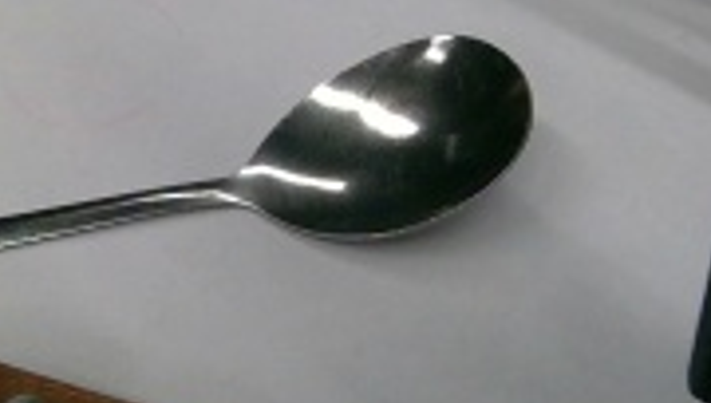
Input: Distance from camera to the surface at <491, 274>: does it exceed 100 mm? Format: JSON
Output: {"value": true}
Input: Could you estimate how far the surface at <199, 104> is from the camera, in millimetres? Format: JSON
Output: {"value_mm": 168}
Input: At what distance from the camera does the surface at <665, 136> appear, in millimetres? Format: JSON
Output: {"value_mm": 170}
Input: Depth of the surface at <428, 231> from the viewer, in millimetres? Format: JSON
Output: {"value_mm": 155}
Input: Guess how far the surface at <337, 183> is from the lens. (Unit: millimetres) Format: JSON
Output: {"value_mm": 147}
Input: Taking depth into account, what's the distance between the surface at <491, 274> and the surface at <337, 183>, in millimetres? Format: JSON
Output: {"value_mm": 30}
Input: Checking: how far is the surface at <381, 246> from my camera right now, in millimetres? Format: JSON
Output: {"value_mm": 152}
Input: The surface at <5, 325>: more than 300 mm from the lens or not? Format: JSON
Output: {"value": false}
